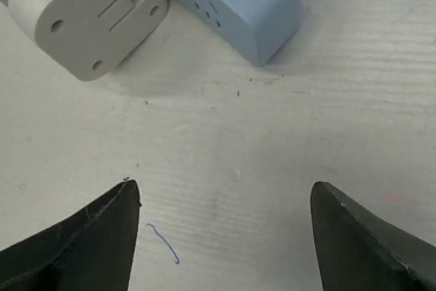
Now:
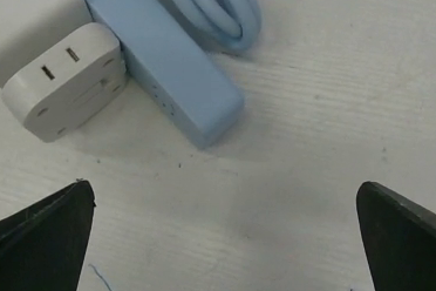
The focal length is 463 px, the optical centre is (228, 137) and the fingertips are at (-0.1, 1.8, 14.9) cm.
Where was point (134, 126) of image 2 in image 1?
[183, 56]
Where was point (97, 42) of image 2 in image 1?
out of view
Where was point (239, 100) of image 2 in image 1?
out of view
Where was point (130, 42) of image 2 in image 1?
out of view
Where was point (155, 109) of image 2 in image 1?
[204, 31]
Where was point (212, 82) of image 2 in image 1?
out of view
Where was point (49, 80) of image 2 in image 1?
out of view
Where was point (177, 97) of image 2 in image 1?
out of view
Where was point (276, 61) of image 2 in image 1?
out of view
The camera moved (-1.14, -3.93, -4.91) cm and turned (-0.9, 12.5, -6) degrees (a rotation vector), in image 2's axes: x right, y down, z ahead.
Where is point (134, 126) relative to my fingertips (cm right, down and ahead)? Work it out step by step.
In image 1: (183, 56)
Lens distortion: small
Corrected for the turn = (183, 56) rotated by (0.9, -12.5, 6) degrees = (87, 35)
Disparity in y = 35 − 126 = -91 px
Pixels from centre = 35 − 137 = -102 px
Depth = (focal length × move down − pixels from centre × move ahead) / disparity = (463 × (-3.93) − (-102) × (-4.91)) / (-91) = (-1819.59 − 500.82) / (-91) = -2320.41 / (-91) = 25.5 cm
Right of the camera = (x − centre x) × depth / focal length = (134 − 228) × 25.5 / 463 = -5.2 cm
Down from the camera = (y − centre y) × depth / focal length = (126 − 137) × 25.5 / 463 = -0.6 cm
Offset = (right, down, depth) − fingertips = (-5.2, -0.6, 25.5) − (-0.1, 1.8, 14.9) = (-5.1, -2.4, 10.6) cm
If I closed now, would that point be between the fingertips? no
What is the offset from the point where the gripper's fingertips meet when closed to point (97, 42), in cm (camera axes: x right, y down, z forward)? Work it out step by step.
In image 1: out of view, so can't triangulate
Depth by eye ≈ 19.4 cm
Right of the camera = (x − centre x) × depth / focal length = (97 − 228) × 19.4 / 463 = -5.5 cm
Down from the camera = (y − centre y) × depth / focal length = (42 − 137) × 19.4 / 463 = -4.0 cm
Offset = (right, down, depth) − fingertips = (-5.5, -4.0, 19.4) − (-0.1, 1.8, 14.9) = (-5.4, -5.8, 4.5) cm
If I closed now, would that point be between the fingertips? no
